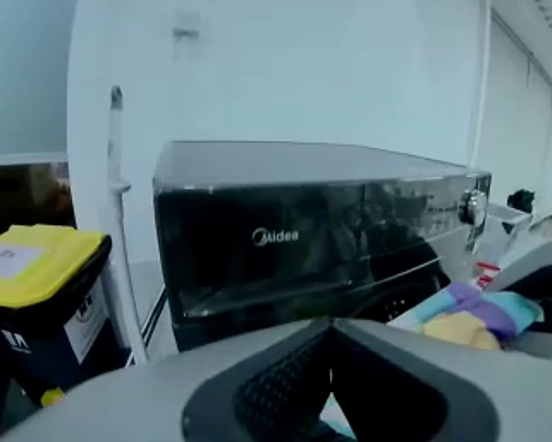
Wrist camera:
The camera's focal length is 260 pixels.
[request] Is pixel (447, 30) out past 880 millimeters from the camera?
[reply] yep
[request] Is pixel (434, 43) at less than 2000 millimeters from the camera?
[reply] yep
[request] how far away is pixel (336, 43) from pixel (511, 160)
Give it in millimeters. Answer in a sentence.
[reply] The 3D distance between pixel (511, 160) and pixel (336, 43) comes to 2852 millimeters.
